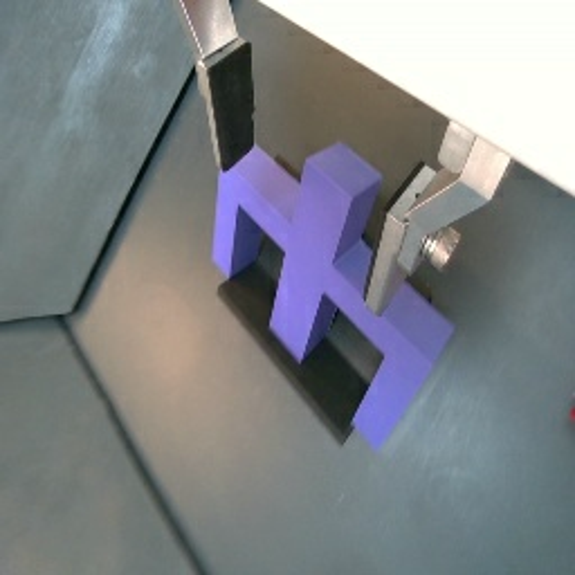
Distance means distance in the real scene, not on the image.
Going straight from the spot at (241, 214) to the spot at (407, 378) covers 13 centimeters.
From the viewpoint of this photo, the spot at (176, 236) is 32 centimeters away.
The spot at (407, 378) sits 18 centimeters from the camera.
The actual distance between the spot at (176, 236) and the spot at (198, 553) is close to 20 centimeters.
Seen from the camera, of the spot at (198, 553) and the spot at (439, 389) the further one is the spot at (198, 553).
